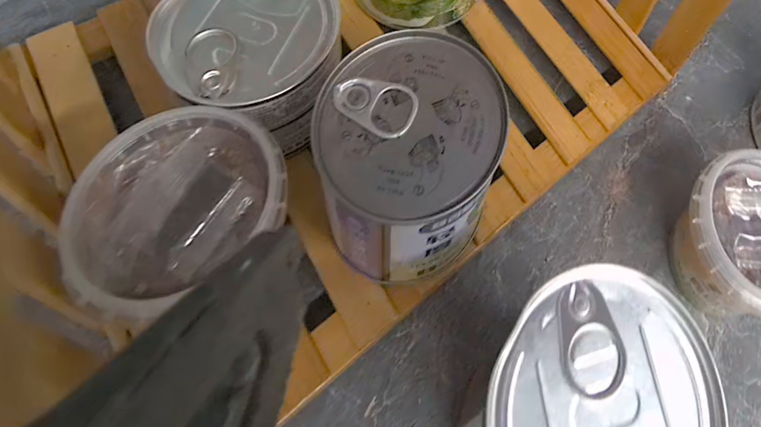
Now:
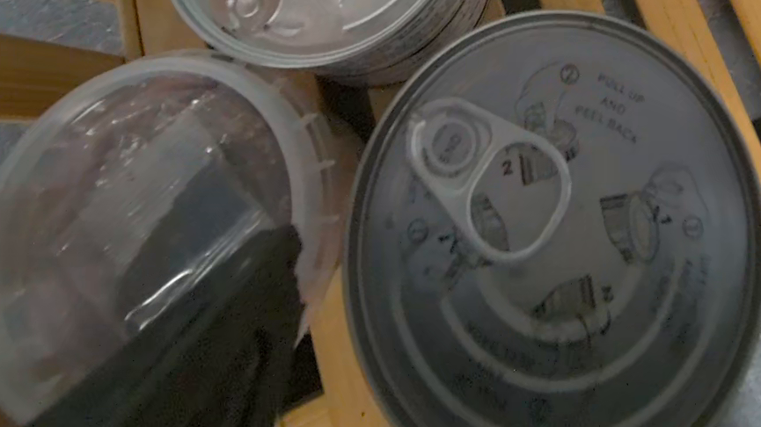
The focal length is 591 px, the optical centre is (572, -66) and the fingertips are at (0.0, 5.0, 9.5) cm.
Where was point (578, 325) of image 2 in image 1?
[430, 154]
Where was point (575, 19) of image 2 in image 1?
[407, 34]
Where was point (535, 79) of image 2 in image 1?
[393, 63]
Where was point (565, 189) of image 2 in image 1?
[415, 104]
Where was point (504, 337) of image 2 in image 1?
[397, 167]
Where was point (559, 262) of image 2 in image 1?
[417, 132]
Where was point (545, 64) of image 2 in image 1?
[396, 56]
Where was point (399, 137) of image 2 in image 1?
[329, 100]
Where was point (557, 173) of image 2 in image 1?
[410, 98]
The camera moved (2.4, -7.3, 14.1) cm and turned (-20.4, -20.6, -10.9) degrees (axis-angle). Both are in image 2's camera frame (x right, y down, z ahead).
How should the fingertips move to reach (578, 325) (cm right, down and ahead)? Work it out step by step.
Same point in image 1: (430, 154)
Lens distortion: small
Corrected for the turn = (430, 154) rotated by (20.4, 20.6, 10.9) degrees = (632, -78)
Disparity in y = -78 - 325 = -403 px
Pixels from centre = -78 - (-66) = -12 px
Depth = (focal length × move down - pixels from centre × move ahead) / disparity = (591 × (-7.3) - (-12) × 14.1) / (-403) = (-4314.3 - (-169.2)) / (-403) = -4145.1 / (-403) = 10.3 cm
Right of the camera ≈ 0.1 cm
Down from the camera ≈ 6.4 cm
From the fingertips = (right, down, depth) - fingertips = (0.1, 6.4, 10.3) - (0.0, 5.0, 9.5) = (0.1, 1.4, 0.8) cm
Between the fingers? maybe
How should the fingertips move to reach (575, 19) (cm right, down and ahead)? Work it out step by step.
Same point in image 1: (407, 34)
Lens distortion: small
Corrected for the turn = (407, 34) rotated by (20.4, 20.6, 10.9) degrees = (629, -192)
Disparity in y = -192 - 19 = -211 px
Pixels from centre = -192 - (-66) = -126 px
Depth = (focal length × move down - pixels from centre × move ahead) / disparity = (591 × (-7.3) - (-126) × 14.1) / (-211) = (-4314.3 - (-1776.6)) / (-211) = -2537.7 / (-211) = 12.0 cm
Right of the camera = (x - centre x) × depth / focal length = (575 - 572) × 12.0 / 591 = 0.1 cm
Down from the camera = (y - centre y) × depth / focal length = (19 - (-66)) × 12.0 / 591 = 1.7 cm
From the fingertips = (right, down, depth) - fingertips = (0.1, 1.7, 12.0) - (0.0, 5.0, 9.5) = (0.1, -3.3, 2.5) cm
Between the fingers? no
